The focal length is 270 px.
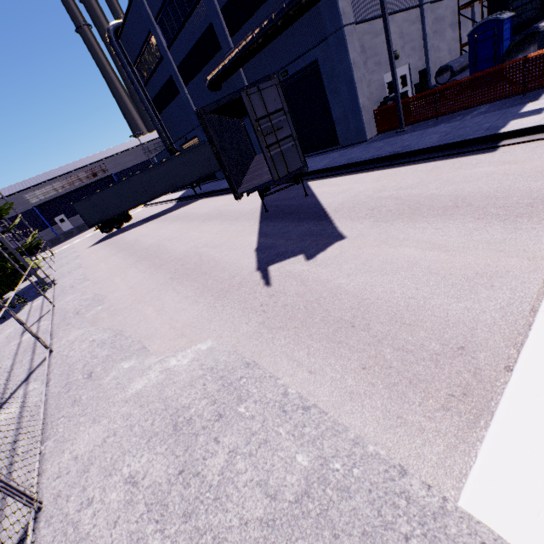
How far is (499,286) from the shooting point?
3.50 metres

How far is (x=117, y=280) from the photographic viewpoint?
35.6ft

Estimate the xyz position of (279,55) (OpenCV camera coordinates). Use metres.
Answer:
(0.42, -12.46, 15.67)

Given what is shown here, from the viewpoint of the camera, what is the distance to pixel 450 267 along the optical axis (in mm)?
4133

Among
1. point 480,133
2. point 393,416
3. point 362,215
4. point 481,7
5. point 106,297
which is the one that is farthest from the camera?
point 481,7

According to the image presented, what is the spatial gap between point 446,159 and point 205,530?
9.86 meters

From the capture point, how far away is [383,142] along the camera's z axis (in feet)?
39.9

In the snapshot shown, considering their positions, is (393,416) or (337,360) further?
(337,360)

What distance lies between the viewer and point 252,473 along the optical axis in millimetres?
2633

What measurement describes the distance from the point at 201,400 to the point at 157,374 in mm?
1302

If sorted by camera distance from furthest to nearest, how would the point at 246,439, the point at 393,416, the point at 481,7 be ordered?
the point at 481,7 > the point at 246,439 > the point at 393,416

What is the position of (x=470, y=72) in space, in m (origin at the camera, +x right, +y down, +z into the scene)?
(10.64, -10.68, 14.58)

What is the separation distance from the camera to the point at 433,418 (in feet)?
8.29

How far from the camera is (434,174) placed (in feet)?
24.4

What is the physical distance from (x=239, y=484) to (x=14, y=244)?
92.1 ft

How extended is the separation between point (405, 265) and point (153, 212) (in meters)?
27.3

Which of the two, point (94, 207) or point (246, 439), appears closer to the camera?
point (246, 439)

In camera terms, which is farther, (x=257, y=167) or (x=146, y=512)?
(x=257, y=167)

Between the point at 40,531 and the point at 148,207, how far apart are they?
3625cm

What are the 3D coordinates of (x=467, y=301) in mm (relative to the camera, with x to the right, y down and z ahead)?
(2505, 377, 3492)

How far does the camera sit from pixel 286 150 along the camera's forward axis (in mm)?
7109

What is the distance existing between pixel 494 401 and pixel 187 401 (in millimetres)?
3482

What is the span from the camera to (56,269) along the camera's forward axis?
19203 mm
